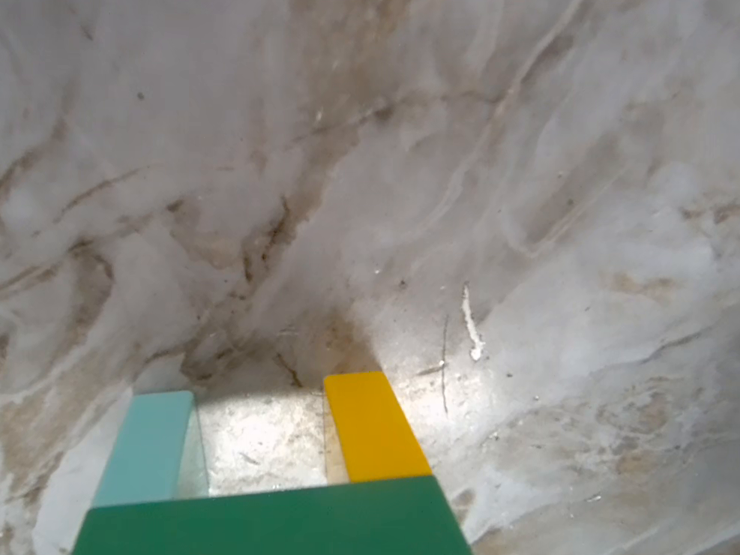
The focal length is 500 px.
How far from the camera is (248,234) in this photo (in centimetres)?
11.0

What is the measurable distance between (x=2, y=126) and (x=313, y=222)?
0.216 ft

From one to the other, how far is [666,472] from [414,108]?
0.119m

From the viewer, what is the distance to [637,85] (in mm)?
119

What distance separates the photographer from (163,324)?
0.111m

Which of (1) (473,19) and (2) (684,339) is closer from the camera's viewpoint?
(1) (473,19)

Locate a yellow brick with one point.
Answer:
(376,426)

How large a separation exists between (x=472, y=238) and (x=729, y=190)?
56 millimetres

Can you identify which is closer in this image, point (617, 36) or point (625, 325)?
point (617, 36)

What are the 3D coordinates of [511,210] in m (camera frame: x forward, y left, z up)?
(0.121, -0.029, 0.013)

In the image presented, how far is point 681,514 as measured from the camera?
0.160 m

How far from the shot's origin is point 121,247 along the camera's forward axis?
0.105 meters

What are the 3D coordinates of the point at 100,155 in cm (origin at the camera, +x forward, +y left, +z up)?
(9.9, 5.6, 2.3)

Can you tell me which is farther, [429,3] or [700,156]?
[700,156]

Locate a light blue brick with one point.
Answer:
(151,452)

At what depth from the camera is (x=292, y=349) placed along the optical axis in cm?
12.0

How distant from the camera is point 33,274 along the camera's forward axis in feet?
0.334

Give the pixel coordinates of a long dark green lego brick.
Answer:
[267,539]

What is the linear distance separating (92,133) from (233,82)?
0.030 meters

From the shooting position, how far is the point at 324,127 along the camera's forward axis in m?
0.107
